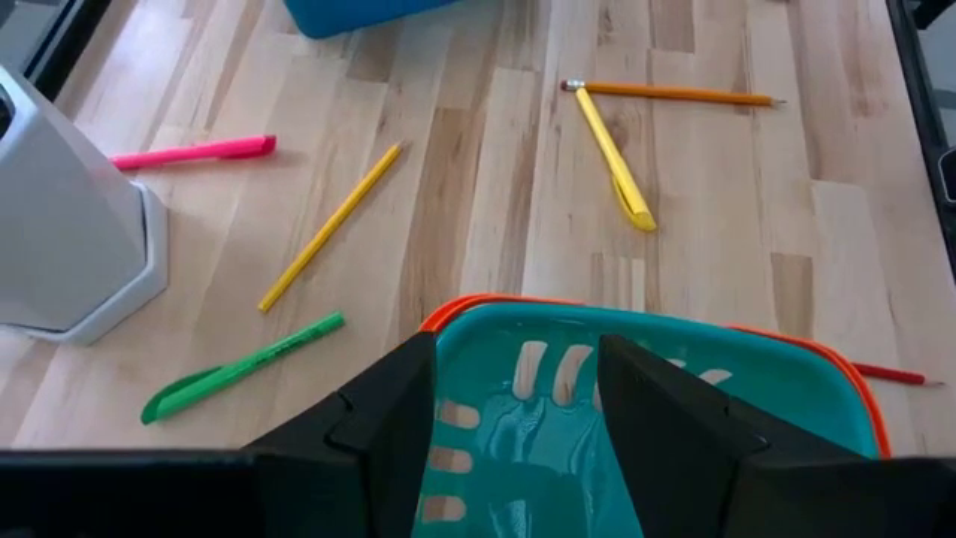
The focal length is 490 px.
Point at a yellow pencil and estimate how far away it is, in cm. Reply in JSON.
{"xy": [339, 215], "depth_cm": 36.7}
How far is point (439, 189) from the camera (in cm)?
38.0
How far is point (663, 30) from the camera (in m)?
0.44
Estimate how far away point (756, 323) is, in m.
0.34
